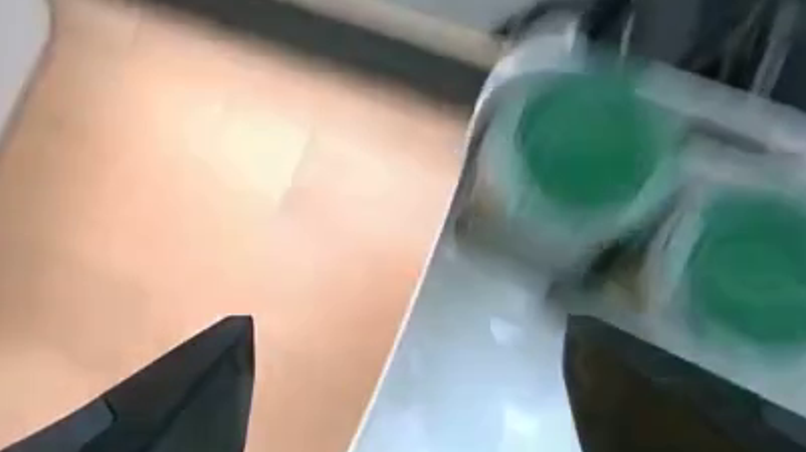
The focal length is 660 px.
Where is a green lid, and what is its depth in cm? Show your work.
Pixel: (772, 284)
Endpoints: (754, 341), (794, 198)
Size in pixels = √((794 - 754)² + (341 - 198)²) = 148 px
Real size ≈ 3.5 cm
Distance = focal length · real size / size in pixels = 660 · 3.5 / 148 = 15.6 cm
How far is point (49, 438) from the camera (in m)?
0.065
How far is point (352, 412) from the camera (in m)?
0.262
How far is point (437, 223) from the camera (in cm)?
26.7
